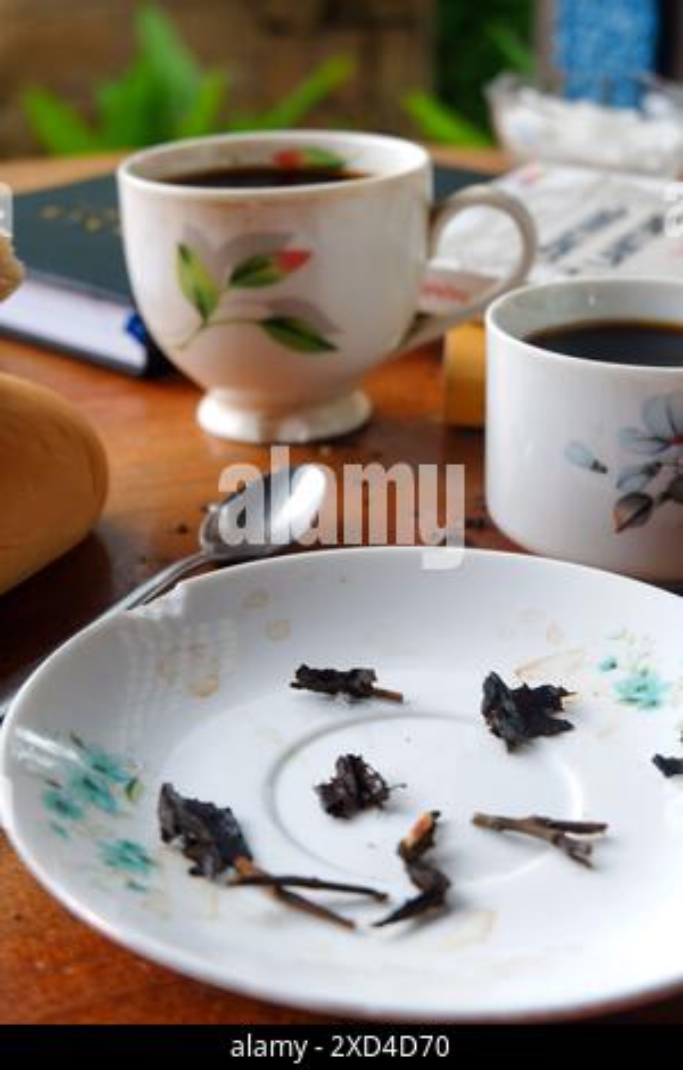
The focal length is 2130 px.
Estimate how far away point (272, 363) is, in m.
0.553
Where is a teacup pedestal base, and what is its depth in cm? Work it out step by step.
Position in the image: (283, 422)
Endpoints: (199, 422), (367, 417)
Span in the image = √((367 − 199)² + (422 − 417)²) = 168 px
True span ≈ 4.5 cm
Distance from the camera = focal length × true span / span in the image = 2130 × 4.5 / 168 = 57.1 cm
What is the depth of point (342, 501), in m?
0.538
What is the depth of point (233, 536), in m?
0.506
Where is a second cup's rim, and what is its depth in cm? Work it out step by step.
Position in the image: (274, 137)
Endpoints: (117, 171), (429, 155)
Span in the image = √((429 − 117)² + (171 − 155)²) = 312 px
True span ≈ 8.3 cm
Distance from the camera = focal length × true span / span in the image = 2130 × 8.3 / 312 = 56.7 cm
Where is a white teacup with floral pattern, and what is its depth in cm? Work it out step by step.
Position in the image: (292, 274)
Endpoints: (137, 297), (533, 237)
Span in the image = √((533 − 137)² + (297 − 237)²) = 401 px
True span ≈ 10.3 cm
Distance from the camera = focal length × true span / span in the image = 2130 × 10.3 / 401 = 54.7 cm
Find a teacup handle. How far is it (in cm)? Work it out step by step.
Position in the image: (497, 287)
Endpoints: (404, 351), (508, 194)
Span in the image = √((508 − 404)² + (351 − 194)²) = 188 px
True span ≈ 5.1 cm
Distance from the camera = focal length × true span / span in the image = 2130 × 5.1 / 188 = 57.8 cm
